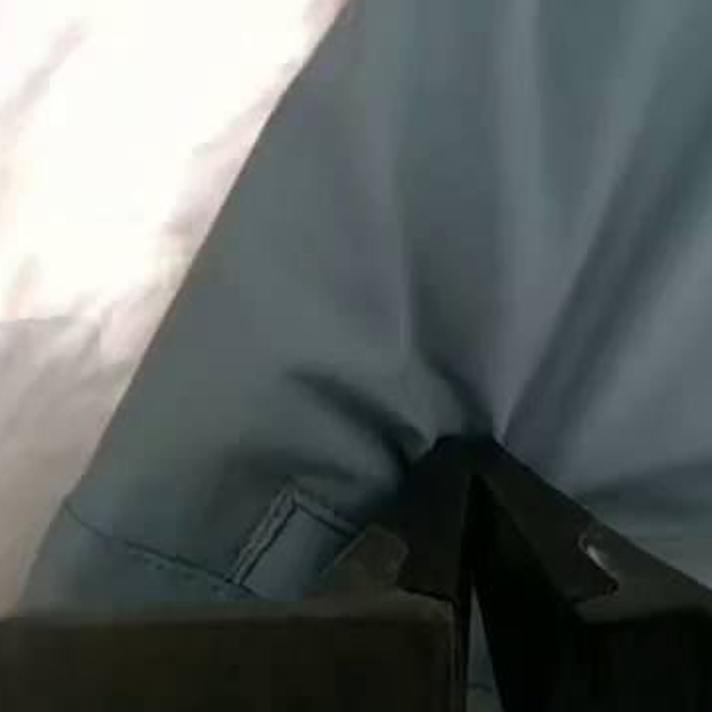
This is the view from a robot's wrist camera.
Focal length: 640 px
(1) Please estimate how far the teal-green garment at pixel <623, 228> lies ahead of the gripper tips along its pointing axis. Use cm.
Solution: Around 1.8 centimeters to go.
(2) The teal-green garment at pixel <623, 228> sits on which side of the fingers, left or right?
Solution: It's right for the teal-green garment at pixel <623, 228>.
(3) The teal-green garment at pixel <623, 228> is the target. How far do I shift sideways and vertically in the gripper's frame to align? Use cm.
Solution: Shift 2.9 centimeters to the right and 3.9 centimeters up.
